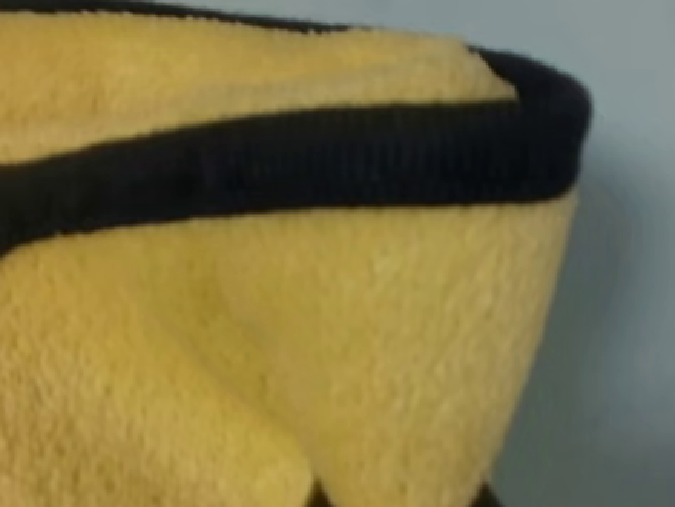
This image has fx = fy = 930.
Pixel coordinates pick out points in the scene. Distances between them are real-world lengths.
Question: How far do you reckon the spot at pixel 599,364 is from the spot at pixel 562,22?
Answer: 3.0 inches

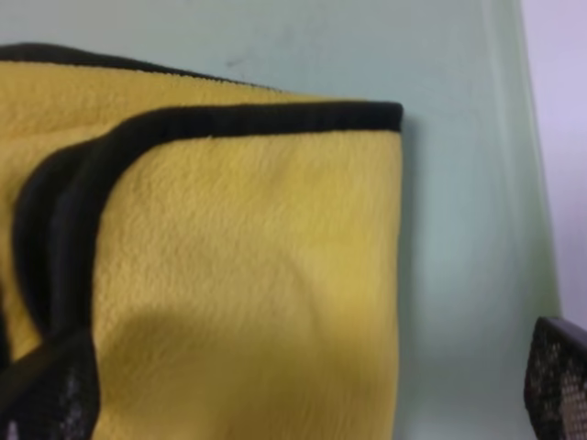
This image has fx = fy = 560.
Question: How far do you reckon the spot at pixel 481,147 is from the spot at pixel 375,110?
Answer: 2.4 inches

